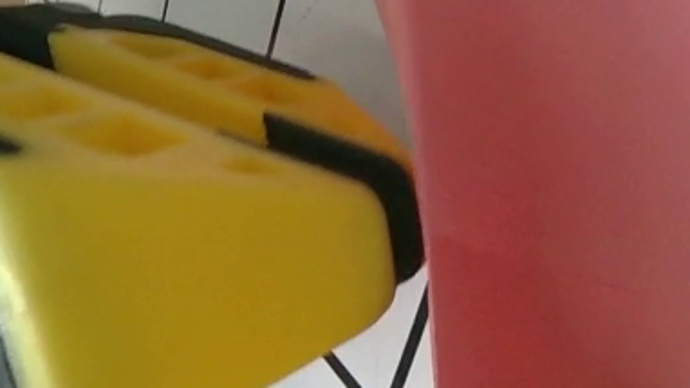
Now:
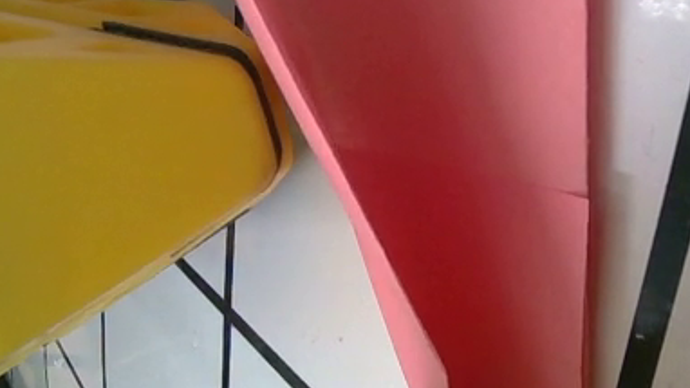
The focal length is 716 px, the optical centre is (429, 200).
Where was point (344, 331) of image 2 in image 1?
out of view
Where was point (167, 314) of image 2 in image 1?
out of view
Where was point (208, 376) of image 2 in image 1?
out of view
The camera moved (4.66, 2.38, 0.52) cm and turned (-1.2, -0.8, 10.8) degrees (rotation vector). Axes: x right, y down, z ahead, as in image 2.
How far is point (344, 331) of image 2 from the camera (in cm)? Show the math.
Match in image 1: out of view, so can't triangulate
Depth by eye: about 12.2 cm
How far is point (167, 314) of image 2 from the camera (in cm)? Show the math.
Match in image 1: out of view, so can't triangulate
Depth by eye: about 19.4 cm
